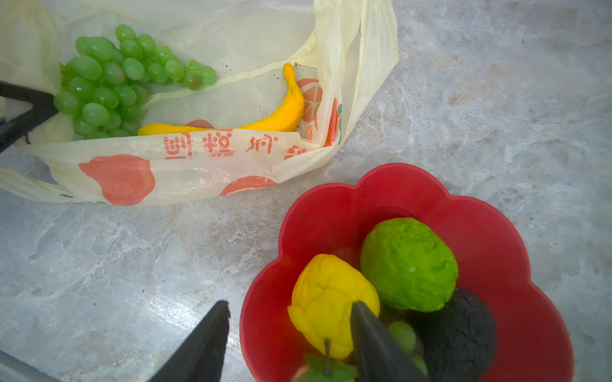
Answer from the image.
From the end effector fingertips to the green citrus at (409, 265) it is 11 cm.
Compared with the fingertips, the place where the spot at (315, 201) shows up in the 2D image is higher.
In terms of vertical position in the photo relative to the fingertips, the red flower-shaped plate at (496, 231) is further up.
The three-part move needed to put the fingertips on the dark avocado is 13 cm to the right, 8 cm down and 4 cm forward.
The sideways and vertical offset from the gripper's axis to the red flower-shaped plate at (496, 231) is 18 cm to the right and 3 cm down.
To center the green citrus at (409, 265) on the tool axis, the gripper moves 9 cm to the right and 3 cm down.
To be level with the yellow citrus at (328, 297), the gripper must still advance 4 cm.
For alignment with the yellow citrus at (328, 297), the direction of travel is right.
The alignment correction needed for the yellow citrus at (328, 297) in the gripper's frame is 2 cm to the right and 5 cm down.
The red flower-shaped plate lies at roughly 19 cm from the camera.
